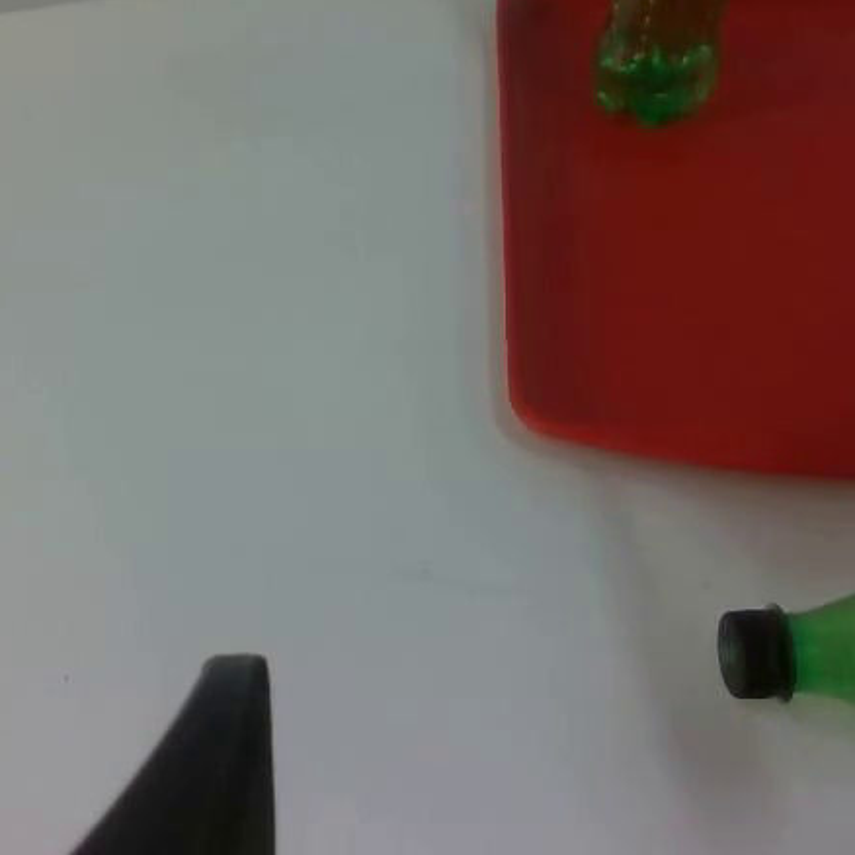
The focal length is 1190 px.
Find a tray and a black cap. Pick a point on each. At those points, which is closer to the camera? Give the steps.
Tray: pixel (697, 319), depth ≈ 53.4 cm
Black cap: pixel (754, 639), depth ≈ 39.7 cm
Depths: 39.7 < 53.4
Closer to the camera: black cap
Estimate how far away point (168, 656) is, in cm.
44.2
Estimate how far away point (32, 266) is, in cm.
57.9
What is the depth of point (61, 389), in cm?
52.8
